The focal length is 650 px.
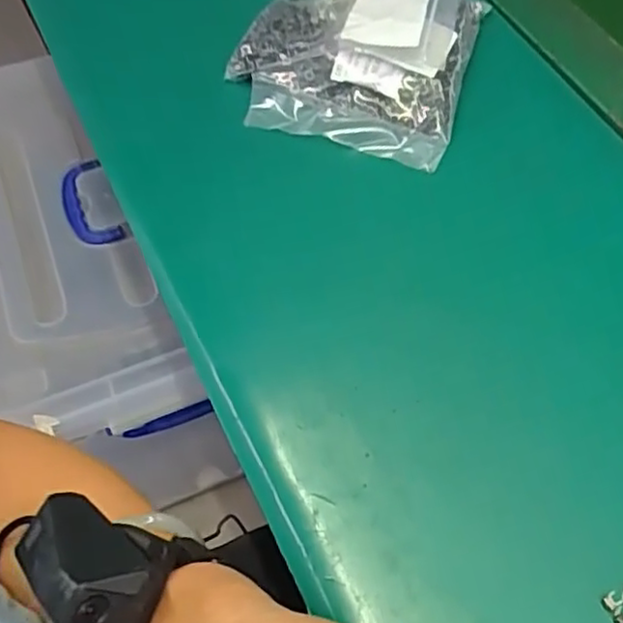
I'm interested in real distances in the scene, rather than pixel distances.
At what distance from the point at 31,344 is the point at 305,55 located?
52.7 centimetres

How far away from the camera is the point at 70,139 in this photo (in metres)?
0.988

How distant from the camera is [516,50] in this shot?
46.7 centimetres

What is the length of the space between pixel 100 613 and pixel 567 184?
0.369 meters

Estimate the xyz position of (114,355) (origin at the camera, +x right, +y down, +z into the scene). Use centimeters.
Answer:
(-22.3, 5.8, 81.6)

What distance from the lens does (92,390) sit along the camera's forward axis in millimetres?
754

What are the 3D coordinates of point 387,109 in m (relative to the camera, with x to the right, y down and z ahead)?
(0.053, -0.128, 0.435)

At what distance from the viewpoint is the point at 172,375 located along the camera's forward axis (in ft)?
2.514

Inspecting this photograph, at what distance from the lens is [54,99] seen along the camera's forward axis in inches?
39.03

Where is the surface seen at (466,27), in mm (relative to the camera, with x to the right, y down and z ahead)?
(112, -196, 469)

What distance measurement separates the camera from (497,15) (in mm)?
494

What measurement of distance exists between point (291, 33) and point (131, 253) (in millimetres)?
490

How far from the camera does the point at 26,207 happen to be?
98.5cm

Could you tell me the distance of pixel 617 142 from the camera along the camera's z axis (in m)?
0.410

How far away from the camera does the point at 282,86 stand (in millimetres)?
450

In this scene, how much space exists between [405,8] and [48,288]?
0.674 meters
